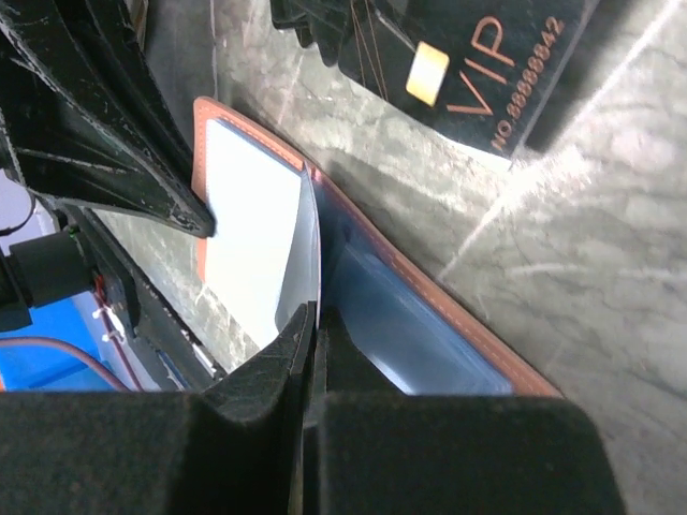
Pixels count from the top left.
[request] Ranking the card holder located at (x=400, y=333) and point (x=173, y=359) by distance from the camera, which comes out farther?
[reply] point (x=173, y=359)
[request] For this image, is the silver card located at (x=301, y=247) less than 36 centimetres away from the camera?
[reply] yes
[request] Find the depth of point (x=447, y=144). Round it. Write numbers in words.
[reply] eleven centimetres
[request] How far is the silver card located at (x=301, y=247) located from the card holder located at (x=400, y=333)? Round it. Write numbers in words.
[reply] five centimetres
[request] Give me the difference in range between point (x=319, y=117) and point (x=612, y=194), the first being farther. Round it. Write numbers in words.
[reply] six centimetres
